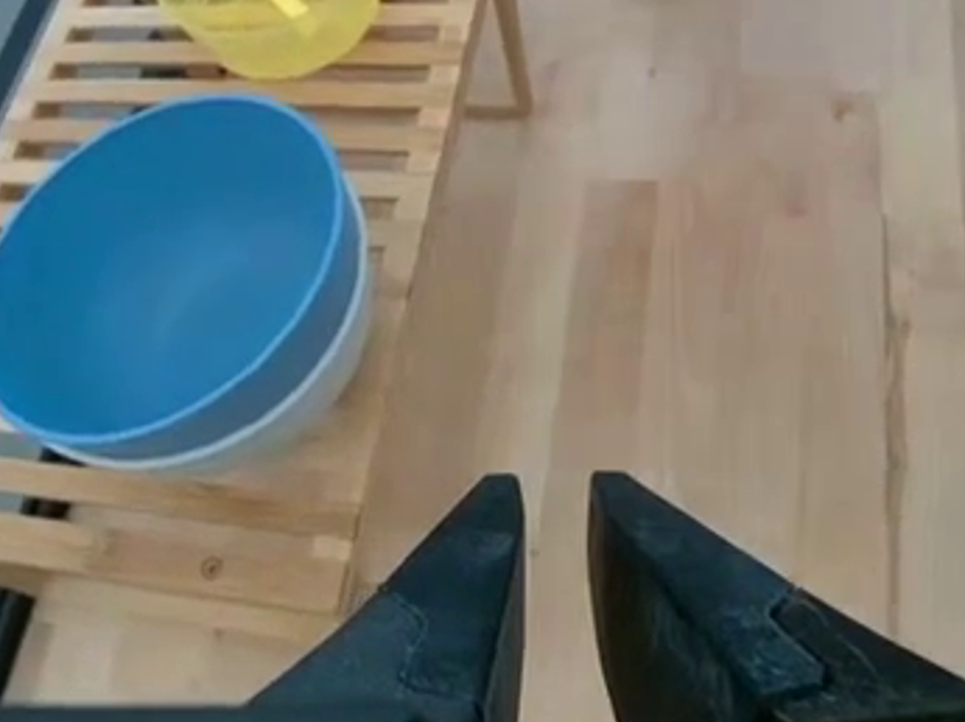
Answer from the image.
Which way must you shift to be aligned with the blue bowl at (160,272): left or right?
Left.
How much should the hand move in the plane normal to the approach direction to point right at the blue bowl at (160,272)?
Left: 14.7 cm, down: 4.3 cm.
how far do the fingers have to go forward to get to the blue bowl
27.6 cm.
